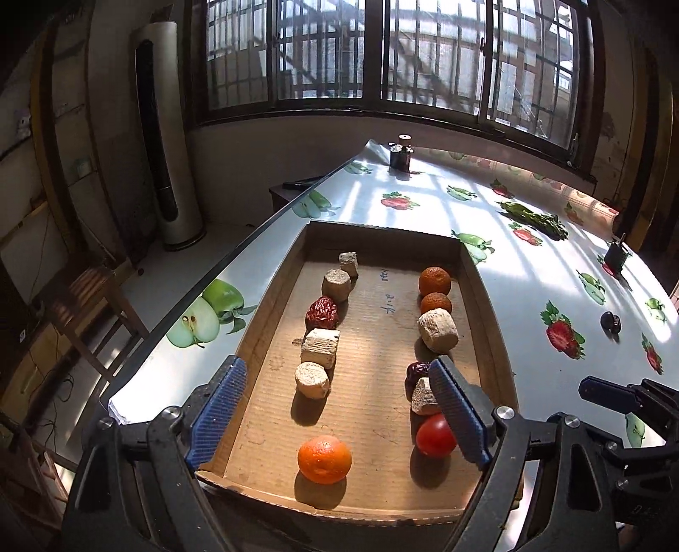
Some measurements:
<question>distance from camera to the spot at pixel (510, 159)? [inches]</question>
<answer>about 39.9 inches</answer>
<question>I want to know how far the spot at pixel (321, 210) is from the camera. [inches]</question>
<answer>about 16.4 inches</answer>
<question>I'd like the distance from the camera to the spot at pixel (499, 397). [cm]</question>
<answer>about 16.2 centimetres</answer>
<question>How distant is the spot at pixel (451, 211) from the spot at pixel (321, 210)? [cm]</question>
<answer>about 24.7 centimetres</answer>
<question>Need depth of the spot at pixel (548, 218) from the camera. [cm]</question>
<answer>about 42.7 centimetres</answer>
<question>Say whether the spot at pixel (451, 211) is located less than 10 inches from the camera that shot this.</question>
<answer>no</answer>
